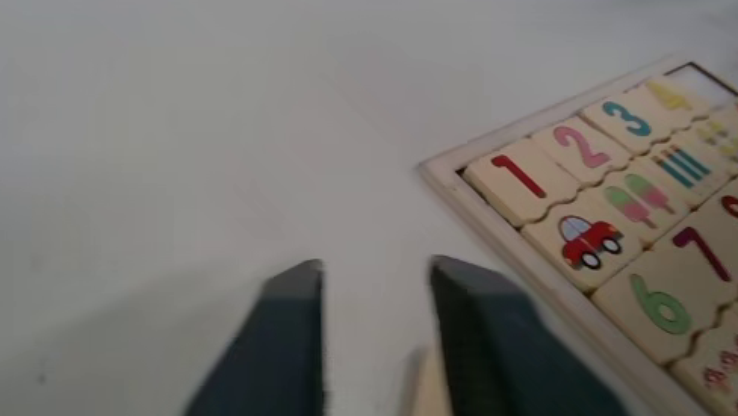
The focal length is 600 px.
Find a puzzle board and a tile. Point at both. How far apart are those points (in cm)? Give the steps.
Puzzle board: at (643, 200), depth ≈ 20.7 cm
Tile: at (514, 177), depth ≈ 19.8 cm
Difference in the image plane ≈ 4.9 cm
Depth difference = 20.7 − 19.8 = 0.9 cm
Distance = √(difference in the image plane² + depth difference²) = √(4.9² + 0.9²) = 5.0 cm
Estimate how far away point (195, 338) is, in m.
0.141
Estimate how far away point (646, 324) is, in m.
0.170
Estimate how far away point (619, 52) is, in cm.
28.7
